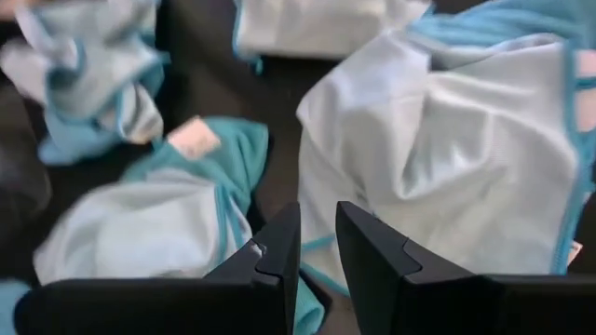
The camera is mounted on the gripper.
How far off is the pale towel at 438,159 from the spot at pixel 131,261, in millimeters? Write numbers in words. two hundred twenty-nine millimetres
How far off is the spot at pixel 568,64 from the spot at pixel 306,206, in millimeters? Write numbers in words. two hundred twenty-two millimetres
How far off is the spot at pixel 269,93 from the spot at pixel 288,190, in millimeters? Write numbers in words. one hundred eight millimetres
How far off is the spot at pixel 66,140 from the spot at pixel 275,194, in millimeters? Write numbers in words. two hundred forty-eight millimetres
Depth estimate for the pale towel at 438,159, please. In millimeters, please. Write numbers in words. two hundred six millimetres
